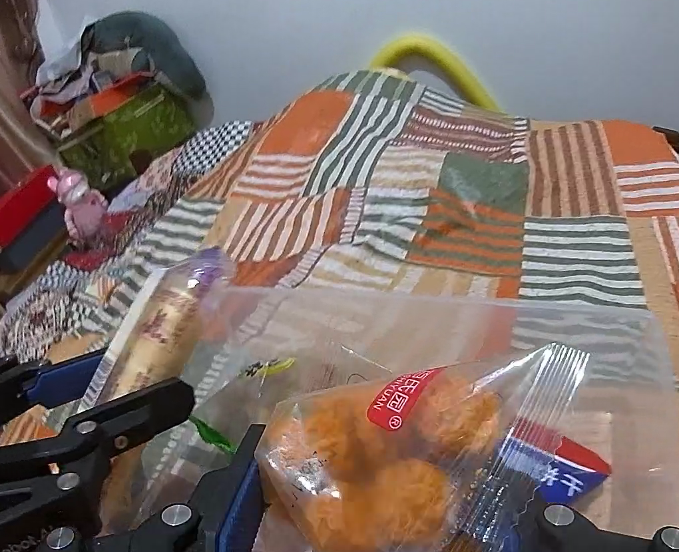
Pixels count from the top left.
the spot at (51, 525) vs the spot at (596, 74) nearer camera:
spot at (51, 525)
d(the spot at (51, 525), the spot at (94, 517)) (millimeters):
14
real distance the spot at (370, 499) to the spot at (520, 96) (millimeters):
1504
distance from camera to the spot at (391, 502) (millimeters):
84
the spot at (424, 60) range from camera (millimeters):
1275
